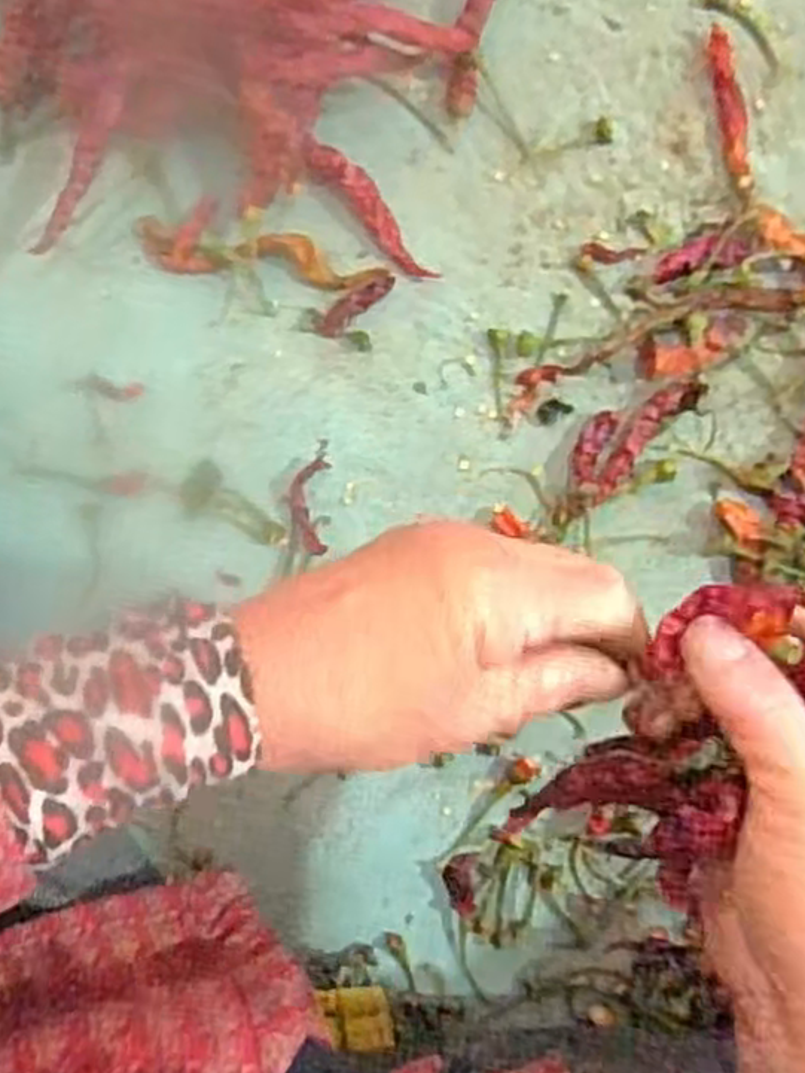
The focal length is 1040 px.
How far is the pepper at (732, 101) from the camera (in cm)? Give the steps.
Edges: (717, 24), (743, 201)
Real size ≈ 7.6 cm
Size in the image = sqrt((743 - 717)^2 + (201 - 24)^2) = 179 px
Distance from the camera = focal length * real size / size in the image = 1040 * 7.6 / 179 = 44.2 cm
